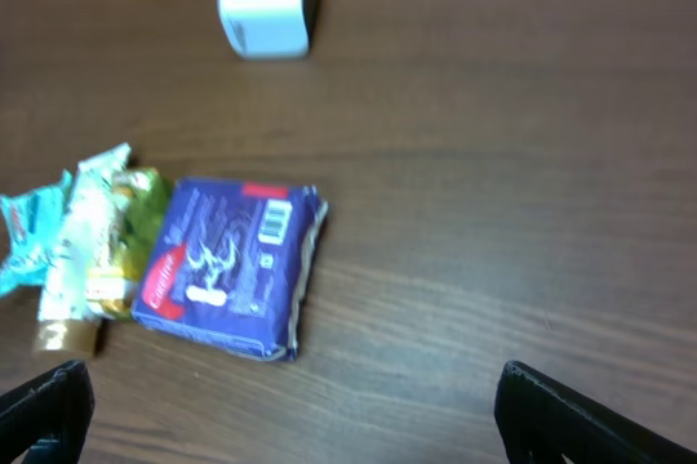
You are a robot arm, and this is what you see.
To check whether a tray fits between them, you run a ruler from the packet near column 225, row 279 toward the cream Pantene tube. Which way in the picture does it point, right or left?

Left

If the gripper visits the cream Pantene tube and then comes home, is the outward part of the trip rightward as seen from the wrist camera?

No

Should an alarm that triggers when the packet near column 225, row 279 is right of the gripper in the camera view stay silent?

Yes

